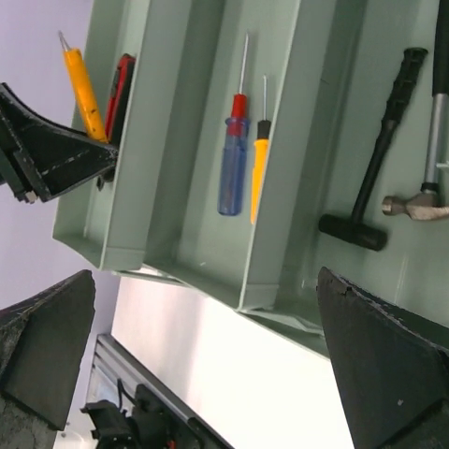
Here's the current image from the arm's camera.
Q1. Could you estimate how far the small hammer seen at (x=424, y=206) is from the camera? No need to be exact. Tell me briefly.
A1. 13 inches or so.

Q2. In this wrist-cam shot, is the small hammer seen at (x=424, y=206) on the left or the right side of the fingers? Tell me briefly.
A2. Right, I think.

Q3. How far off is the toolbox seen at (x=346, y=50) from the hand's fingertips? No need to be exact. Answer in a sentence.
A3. That's about 15 inches.

